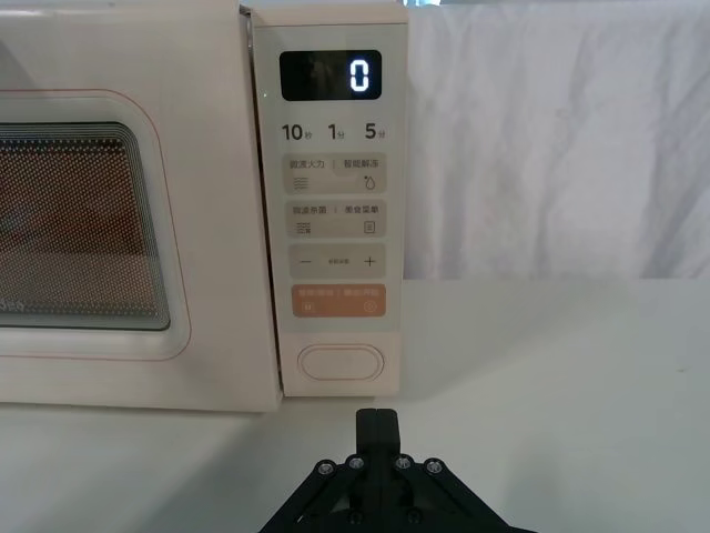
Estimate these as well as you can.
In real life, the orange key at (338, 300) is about 6 cm long.
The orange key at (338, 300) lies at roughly 27 cm from the camera.
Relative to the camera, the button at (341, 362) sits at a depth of 29 cm.
